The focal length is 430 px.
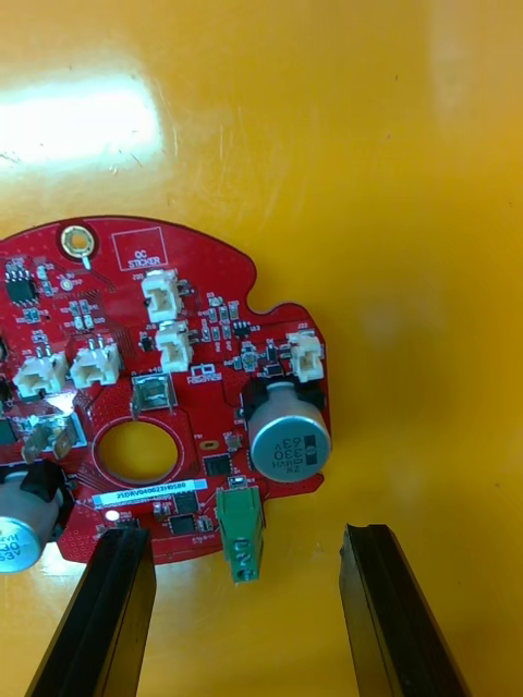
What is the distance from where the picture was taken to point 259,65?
0.089m

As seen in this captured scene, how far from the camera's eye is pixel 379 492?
115mm

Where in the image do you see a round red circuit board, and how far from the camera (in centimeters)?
(163, 381), 9.3 centimeters

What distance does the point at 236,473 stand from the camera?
10.5 centimetres

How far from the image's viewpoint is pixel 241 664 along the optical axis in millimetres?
127

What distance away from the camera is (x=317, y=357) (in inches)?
3.45

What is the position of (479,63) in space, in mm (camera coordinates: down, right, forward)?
(-59, 49, 91)

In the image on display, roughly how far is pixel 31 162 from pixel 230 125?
0.043m

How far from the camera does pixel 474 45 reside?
9.0 cm

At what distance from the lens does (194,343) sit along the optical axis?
90 mm

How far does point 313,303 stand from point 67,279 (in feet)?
0.177

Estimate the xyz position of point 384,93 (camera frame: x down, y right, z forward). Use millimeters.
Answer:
(-53, 29, 91)

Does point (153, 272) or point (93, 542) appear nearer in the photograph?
point (153, 272)

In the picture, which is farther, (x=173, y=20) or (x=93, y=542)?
(x=93, y=542)

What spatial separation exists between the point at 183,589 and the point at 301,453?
0.066 meters

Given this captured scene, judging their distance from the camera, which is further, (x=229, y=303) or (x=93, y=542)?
(x=93, y=542)

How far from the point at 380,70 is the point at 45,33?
6.9cm

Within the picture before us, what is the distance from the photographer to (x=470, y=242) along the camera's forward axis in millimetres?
100
